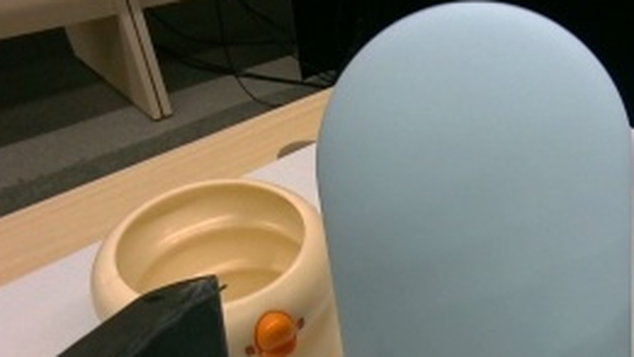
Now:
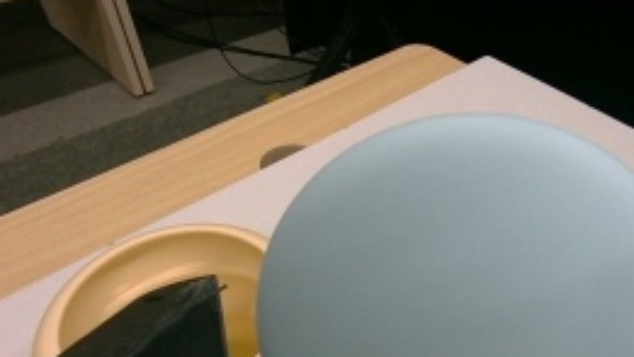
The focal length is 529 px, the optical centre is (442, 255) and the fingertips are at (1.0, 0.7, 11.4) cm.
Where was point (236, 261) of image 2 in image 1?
[263, 215]
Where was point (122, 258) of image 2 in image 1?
[165, 207]
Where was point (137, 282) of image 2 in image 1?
[176, 232]
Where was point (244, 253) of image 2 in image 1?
[271, 207]
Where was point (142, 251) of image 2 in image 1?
[180, 203]
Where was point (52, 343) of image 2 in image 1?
[111, 277]
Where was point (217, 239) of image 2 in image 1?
[247, 193]
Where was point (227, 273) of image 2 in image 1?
[254, 227]
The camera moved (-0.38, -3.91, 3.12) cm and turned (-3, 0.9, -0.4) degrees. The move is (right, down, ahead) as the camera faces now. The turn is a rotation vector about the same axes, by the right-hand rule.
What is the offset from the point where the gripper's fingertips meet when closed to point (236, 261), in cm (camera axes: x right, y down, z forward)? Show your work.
Same point in image 1: (263, 215)
Lens distortion: small
With the camera's turn undone = (263, 215) rotated by (3, -0.9, 0.4) degrees = (253, 185)
Parallax in y = 185 - 261 = -76 px
Pixels from centre = 185 - 255 = -70 px
Depth = (focal length * move down - pixels from centre * move ahead) / parallax = (529 * (-3.91) - (-70) * 3.12) / (-76) = (-2068.39 - (-218.4)) / (-76) = -1849.99 / (-76) = 24.3 cm
Right of the camera = (x - centre x) * depth / focal length = (236 - 442) * 24.3 / 529 = -9.5 cm
Down from the camera = (y - centre y) * depth / focal length = (261 - 255) * 24.3 / 529 = 0.3 cm
From the fingertips = (right, down, depth) - fingertips = (-9.5, 0.3, 24.3) - (1.0, 0.7, 11.4) = (-10.5, -0.4, 12.9) cm
If I closed now, would that point be between the fingertips? no
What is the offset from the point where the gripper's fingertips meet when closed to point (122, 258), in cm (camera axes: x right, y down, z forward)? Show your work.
Same point in image 1: (165, 207)
Lens distortion: small
With the camera's turn undone = (165, 207) rotated by (3, -0.9, 0.4) degrees = (153, 176)
Parallax in y = 176 - 258 = -82 px
Pixels from centre = 176 - 255 = -79 px
Depth = (focal length * move down - pixels from centre * move ahead) / parallax = (529 * (-3.91) - (-79) * 3.12) / (-82) = (-2068.39 - (-246.48)) / (-82) = -1821.91 / (-82) = 22.2 cm
Right of the camera = (x - centre x) * depth / focal length = (122 - 442) * 22.2 / 529 = -13.4 cm
Down from the camera = (y - centre y) * depth / focal length = (258 - 255) * 22.2 / 529 = 0.1 cm
From the fingertips = (right, down, depth) - fingertips = (-13.4, 0.1, 22.2) - (1.0, 0.7, 11.4) = (-14.4, -0.6, 10.8) cm
If I closed now, would that point be between the fingertips? no
